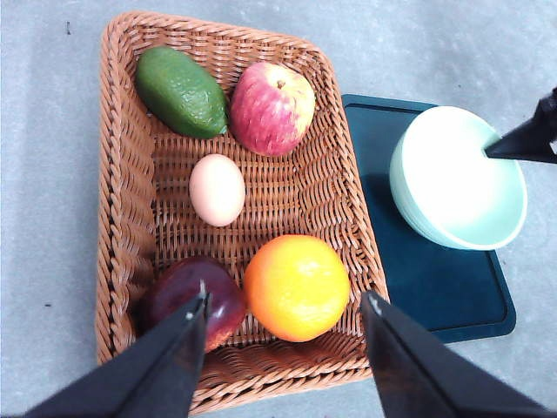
[request] in camera coordinates (x right, y down, z forward), what is the position of the avocado? use centimeters.
[reply] (-8.7, -9.3, 30.8)
[request] Estimate the offset from the camera to the egg in centimeters, expressed along x right, y down, z forward.
[reply] (-5.5, -1.6, 30.1)
